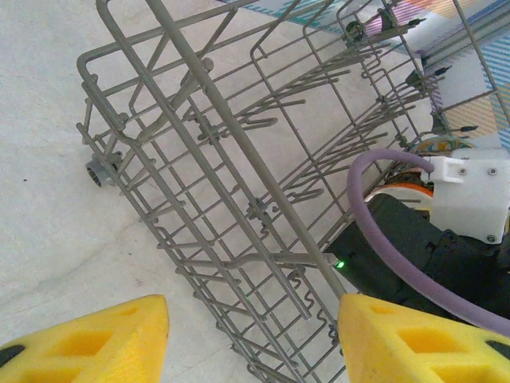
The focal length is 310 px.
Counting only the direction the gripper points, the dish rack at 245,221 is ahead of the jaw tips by 2.4 in.
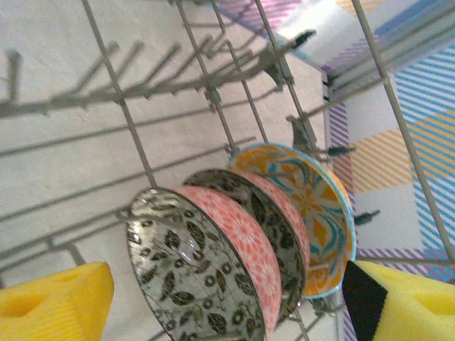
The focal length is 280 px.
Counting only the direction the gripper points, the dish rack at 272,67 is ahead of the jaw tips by 8.6 in.
